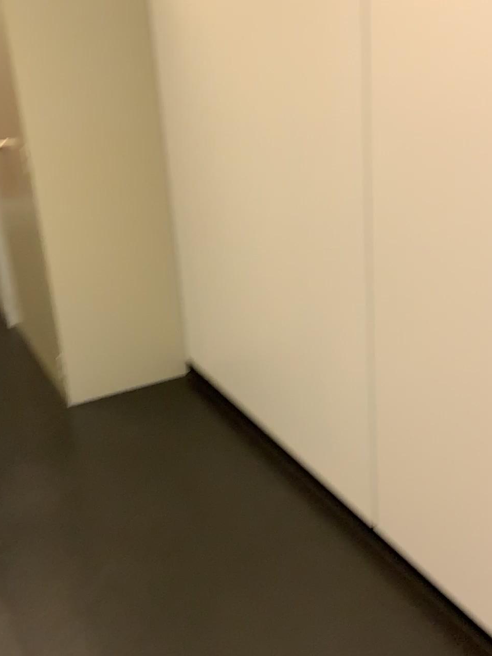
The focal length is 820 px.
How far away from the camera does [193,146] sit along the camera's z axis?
283 centimetres

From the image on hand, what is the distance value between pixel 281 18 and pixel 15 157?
60.6 inches

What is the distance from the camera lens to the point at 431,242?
174 centimetres

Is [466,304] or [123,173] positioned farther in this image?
[123,173]

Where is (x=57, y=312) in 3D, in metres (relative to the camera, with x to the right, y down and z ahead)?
(-0.71, -0.06, 3.10)

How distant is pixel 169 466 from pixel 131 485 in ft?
0.51

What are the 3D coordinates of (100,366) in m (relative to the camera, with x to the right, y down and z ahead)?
(-0.57, 0.15, 3.24)

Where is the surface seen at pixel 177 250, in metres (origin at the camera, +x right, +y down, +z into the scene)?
(-0.27, -0.30, 3.19)

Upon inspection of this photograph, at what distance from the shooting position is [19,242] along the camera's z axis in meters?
3.52

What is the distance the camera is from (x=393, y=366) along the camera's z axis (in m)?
1.99

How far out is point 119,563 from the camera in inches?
90.0

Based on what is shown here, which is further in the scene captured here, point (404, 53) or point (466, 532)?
point (466, 532)

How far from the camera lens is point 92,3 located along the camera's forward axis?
9.17 feet

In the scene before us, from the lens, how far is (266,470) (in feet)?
8.84

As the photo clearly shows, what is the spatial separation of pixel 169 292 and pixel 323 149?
4.50 feet

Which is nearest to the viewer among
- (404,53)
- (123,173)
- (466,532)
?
(404,53)

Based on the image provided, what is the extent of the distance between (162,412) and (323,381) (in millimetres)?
941

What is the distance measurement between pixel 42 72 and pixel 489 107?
1.81 metres

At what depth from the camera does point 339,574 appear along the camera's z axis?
7.16 ft

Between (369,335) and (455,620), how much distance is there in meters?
0.72

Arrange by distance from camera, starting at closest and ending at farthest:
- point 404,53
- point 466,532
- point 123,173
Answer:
point 404,53, point 466,532, point 123,173

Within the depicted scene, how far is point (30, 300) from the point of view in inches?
136
